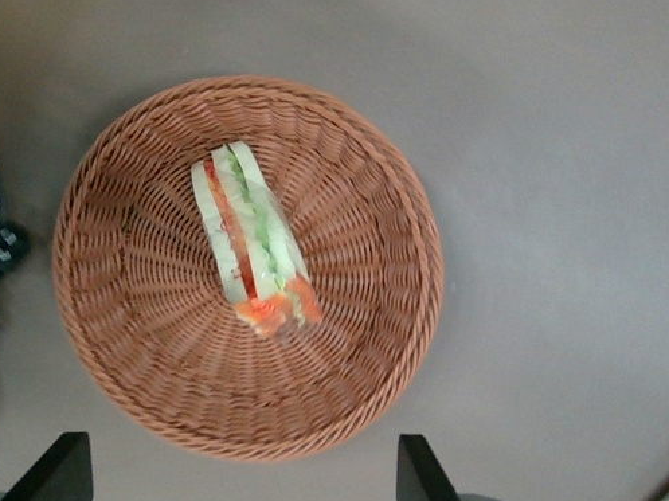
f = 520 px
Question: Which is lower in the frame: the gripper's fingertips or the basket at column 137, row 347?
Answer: the gripper's fingertips

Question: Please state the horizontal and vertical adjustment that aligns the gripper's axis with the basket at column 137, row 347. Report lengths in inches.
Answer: 4.5 inches to the left / 2.2 inches down

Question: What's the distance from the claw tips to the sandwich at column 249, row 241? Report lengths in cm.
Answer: 18.3 centimetres

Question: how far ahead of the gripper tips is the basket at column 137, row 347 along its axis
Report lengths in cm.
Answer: 27.7 centimetres

